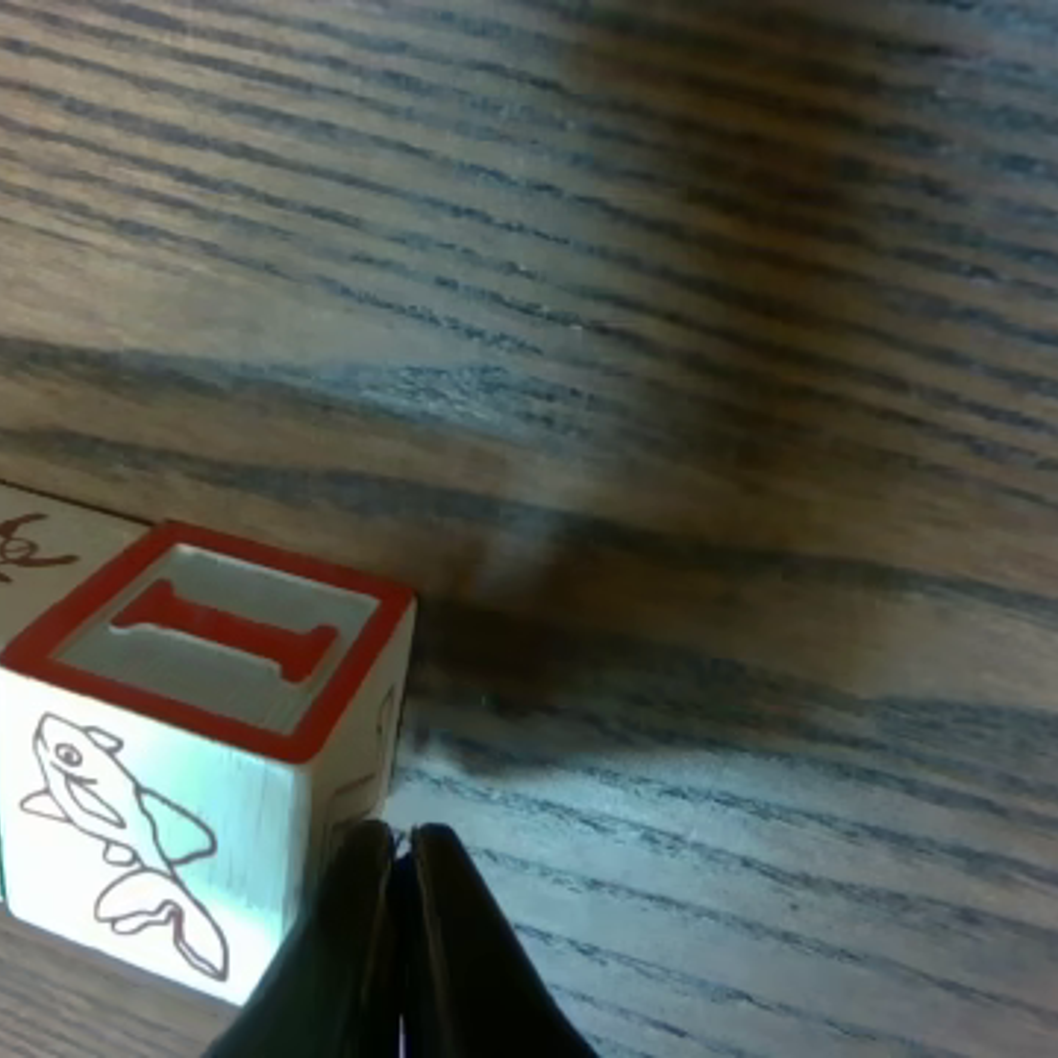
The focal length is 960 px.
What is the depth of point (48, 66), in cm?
8.7
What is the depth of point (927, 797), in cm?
9.1
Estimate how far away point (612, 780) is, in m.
0.101
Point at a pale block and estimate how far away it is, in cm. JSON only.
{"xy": [192, 692], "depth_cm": 8.1}
